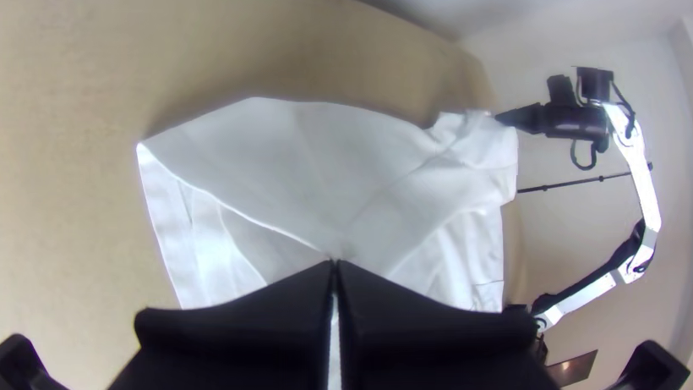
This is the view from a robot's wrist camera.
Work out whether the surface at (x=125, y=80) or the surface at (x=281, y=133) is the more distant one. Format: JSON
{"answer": "surface at (x=281, y=133)"}
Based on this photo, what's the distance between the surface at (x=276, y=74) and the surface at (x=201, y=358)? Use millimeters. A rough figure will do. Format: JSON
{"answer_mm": 260}
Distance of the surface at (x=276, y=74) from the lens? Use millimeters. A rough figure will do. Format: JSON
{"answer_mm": 254}
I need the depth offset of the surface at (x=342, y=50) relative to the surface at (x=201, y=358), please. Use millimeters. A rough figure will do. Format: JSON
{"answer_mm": 285}
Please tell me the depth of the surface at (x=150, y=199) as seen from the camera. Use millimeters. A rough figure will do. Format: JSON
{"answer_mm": 167}
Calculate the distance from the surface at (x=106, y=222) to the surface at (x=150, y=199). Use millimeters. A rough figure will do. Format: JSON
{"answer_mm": 37}
